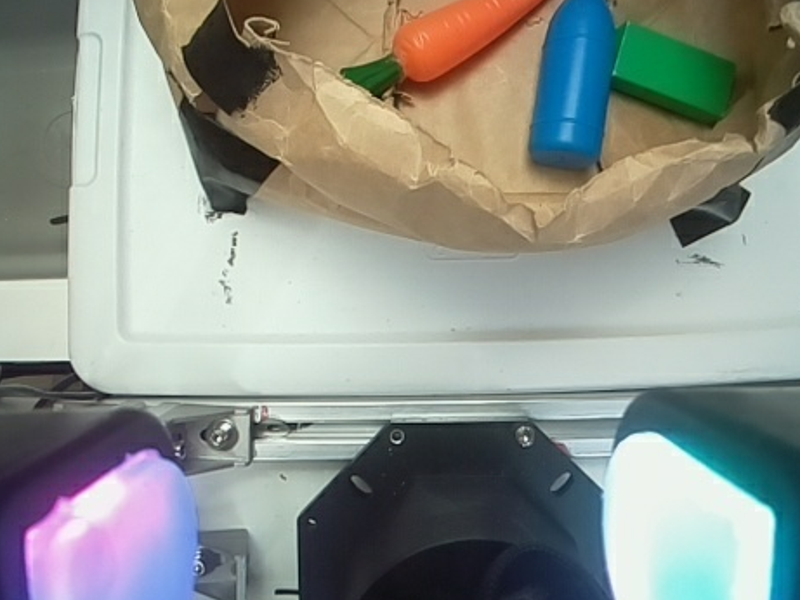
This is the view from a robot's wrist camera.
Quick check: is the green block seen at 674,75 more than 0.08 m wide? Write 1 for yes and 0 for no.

0

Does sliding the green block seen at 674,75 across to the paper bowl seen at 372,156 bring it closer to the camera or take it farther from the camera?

Closer

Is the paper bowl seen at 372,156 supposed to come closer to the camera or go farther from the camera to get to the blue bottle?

Farther

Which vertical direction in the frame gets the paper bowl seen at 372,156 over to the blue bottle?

Up

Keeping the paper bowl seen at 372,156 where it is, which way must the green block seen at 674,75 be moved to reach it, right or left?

Left

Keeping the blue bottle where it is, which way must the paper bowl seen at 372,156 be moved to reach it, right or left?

Right

